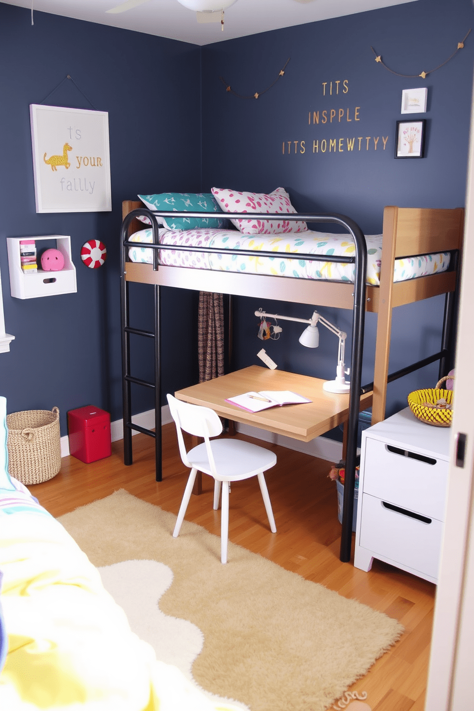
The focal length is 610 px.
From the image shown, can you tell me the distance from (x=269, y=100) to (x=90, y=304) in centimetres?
156

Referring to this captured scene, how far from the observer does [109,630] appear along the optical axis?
4.38 ft

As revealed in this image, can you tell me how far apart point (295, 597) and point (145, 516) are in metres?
0.88

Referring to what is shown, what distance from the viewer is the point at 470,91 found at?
269 cm

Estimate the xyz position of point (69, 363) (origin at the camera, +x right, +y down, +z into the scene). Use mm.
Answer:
(-964, 45, 3482)

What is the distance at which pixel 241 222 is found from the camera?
3.02 metres

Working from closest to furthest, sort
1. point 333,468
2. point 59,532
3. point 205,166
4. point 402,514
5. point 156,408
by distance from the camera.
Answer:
point 59,532 < point 402,514 < point 333,468 < point 156,408 < point 205,166

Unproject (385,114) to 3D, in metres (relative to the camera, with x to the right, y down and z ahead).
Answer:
(0.73, -1.19, 2.98)

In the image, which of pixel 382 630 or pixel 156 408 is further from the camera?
pixel 156 408

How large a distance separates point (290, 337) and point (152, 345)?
0.91 metres

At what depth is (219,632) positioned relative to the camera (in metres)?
2.08

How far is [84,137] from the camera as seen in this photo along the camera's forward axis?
3.27 m

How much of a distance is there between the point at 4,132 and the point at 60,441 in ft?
5.53

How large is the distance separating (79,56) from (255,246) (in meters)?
1.53

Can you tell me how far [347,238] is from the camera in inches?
102

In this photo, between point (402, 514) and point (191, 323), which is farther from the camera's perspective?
point (191, 323)

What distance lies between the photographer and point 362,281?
229 cm

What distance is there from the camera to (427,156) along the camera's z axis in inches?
113

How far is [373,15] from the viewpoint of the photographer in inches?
116

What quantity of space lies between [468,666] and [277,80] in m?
3.07

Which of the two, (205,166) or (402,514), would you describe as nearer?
(402,514)

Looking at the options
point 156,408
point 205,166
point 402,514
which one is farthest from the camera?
point 205,166

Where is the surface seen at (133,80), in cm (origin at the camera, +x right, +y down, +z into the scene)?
(-59, -157, 346)
